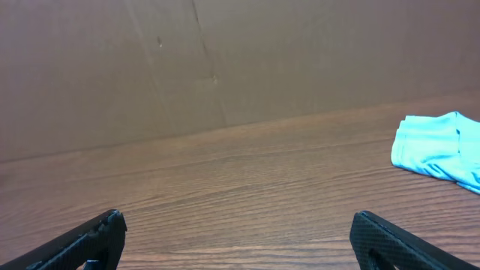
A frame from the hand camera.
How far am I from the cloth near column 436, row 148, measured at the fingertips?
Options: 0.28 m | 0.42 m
0.42 m
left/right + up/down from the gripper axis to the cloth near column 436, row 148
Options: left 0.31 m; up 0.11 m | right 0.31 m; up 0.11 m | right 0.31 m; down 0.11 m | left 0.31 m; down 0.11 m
right 0.31 m; down 0.11 m
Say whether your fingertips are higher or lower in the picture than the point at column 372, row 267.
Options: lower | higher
higher
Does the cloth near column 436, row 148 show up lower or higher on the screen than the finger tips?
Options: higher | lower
higher
